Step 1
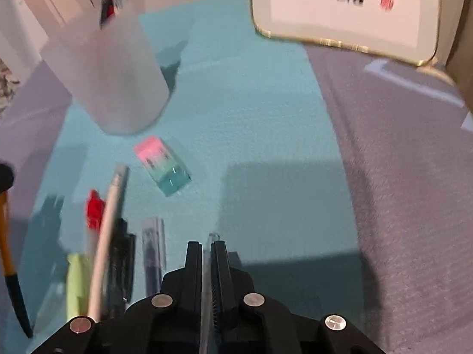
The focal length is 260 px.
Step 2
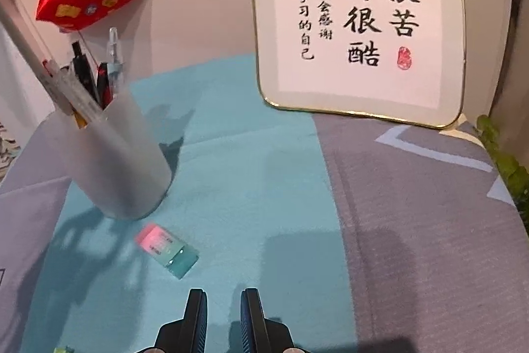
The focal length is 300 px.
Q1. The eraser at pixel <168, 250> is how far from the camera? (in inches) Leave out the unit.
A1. 7.9

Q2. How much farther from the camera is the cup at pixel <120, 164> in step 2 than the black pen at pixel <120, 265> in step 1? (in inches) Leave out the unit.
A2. 1.9

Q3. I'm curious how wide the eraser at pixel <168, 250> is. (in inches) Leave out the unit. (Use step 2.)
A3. 0.8

